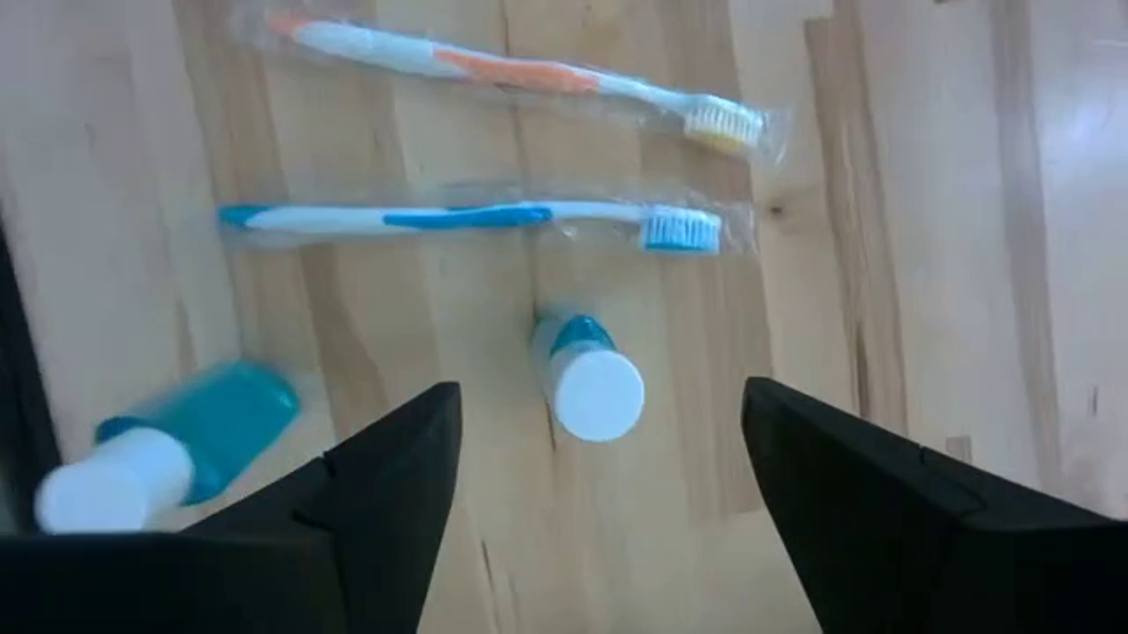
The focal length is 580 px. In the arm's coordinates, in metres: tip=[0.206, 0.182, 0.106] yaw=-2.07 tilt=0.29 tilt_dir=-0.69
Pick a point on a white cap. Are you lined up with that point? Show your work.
White cap: pixel (596, 388)
Going straight down, the gripper lands at: (597, 378)
Gap right in the image ~ 0.000 m
Gap up in the image ~ -0.002 m
Image right, in the arm's axes = (cos(yaw), sin(yaw)) = (cos(-2.07), sin(-2.07)) = (-0.479, -0.878)
Image up, in the arm's axes = (-sin(yaw), cos(yaw)) = (0.878, -0.479)
Move = gap right * image right + gap up * image up = 0.000 * (-0.479, -0.878) + (-0.002) * (0.878, -0.479) = (-0.002, 0.001) m
Goal = tip + move = (0.206, 0.182) + (-0.002, 0.001) = (0.204, 0.183) m
Distance to move = sqrt((-0.002)**2 + 0.001**2) = 0.002 m
Lined up (within 0.02 m)? 0.002 < 0.02, so yes
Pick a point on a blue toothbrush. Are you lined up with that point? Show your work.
Blue toothbrush: pixel (679, 229)
Going straight down, the gripper lands at: (597, 378)
Gap right in the image ~ 0.039 m
Gap up in the image ~ 0.041 m
Image right, in the arm's axes = (cos(yaw), sin(yaw)) = (cos(-2.07), sin(-2.07)) = (-0.479, -0.878)
Image up, in the arm's axes = (-sin(yaw), cos(yaw)) = (0.878, -0.479)
Move = gap right * image right + gap up * image up = 0.039 * (-0.479, -0.878) + 0.041 * (0.878, -0.479) = (0.017, -0.054) m
Goal = tip + move = (0.206, 0.182) + (0.017, -0.054) = (0.223, 0.128) m
Distance to move = sqrt(0.017**2 + (-0.054)**2) = 0.057 m
Lined up (within 0.02 m)? 0.057 >= 0.02, so no
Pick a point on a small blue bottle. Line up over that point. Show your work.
Small blue bottle: pixel (182, 442)
Going straight down, the gripper lands at: (597, 378)
Gap right in the image ~ -0.107 m
Gap up in the image ~ -0.019 m
Image right, in the arm's axes = (cos(yaw), sin(yaw)) = (cos(-2.07), sin(-2.07)) = (-0.479, -0.878)
Image up, in the arm's axes = (-sin(yaw), cos(yaw)) = (0.878, -0.479)
Move = gap right * image right + gap up * image up = -0.107 * (-0.479, -0.878) + (-0.019) * (0.878, -0.479) = (0.035, 0.103) m
Goal = tip + move = (0.206, 0.182) + (0.035, 0.103) = (0.241, 0.285) m
Distance to move = sqrt(0.035**2 + 0.103**2) = 0.109 m
Lined up before moving (within 0.02 m)? 0.109 >= 0.02, so no
